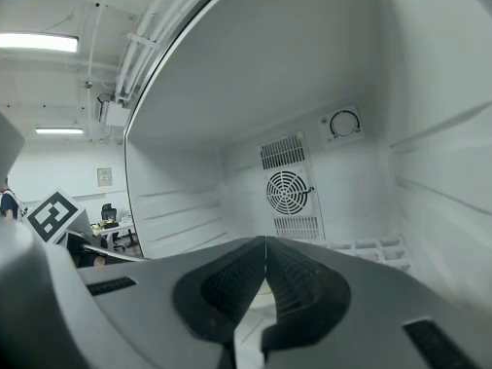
(1) Teleop here, how wide is the back-wall fan near <286, 190> so I can set the jaws in mm?
Solution: Best guess: 83 millimeters.
(2) How far is the back-wall fan near <286, 190> from me, looking through this camera in mm?
Solution: Its depth is about 259 millimeters.
